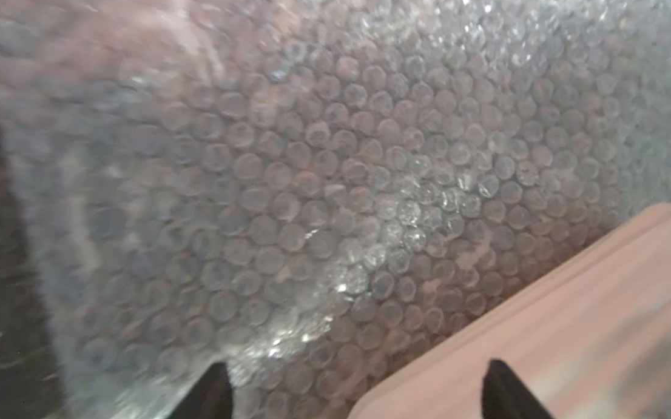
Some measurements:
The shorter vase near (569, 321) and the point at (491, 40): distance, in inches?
4.2 in

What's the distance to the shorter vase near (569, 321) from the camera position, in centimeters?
13.0 cm

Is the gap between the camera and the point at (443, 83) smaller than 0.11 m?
no

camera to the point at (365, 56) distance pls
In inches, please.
6.1 in

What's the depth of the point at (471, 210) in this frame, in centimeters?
17.0 cm

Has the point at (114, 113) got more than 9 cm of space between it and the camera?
yes

